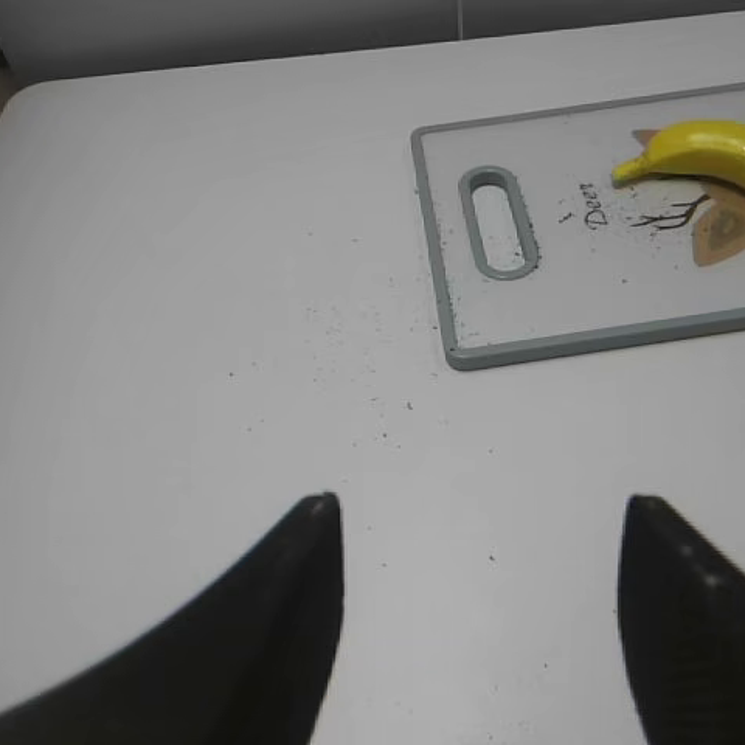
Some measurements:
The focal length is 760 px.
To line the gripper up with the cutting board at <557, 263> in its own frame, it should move 52mm right and 42mm down.
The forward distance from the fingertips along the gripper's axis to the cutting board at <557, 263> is 357mm.
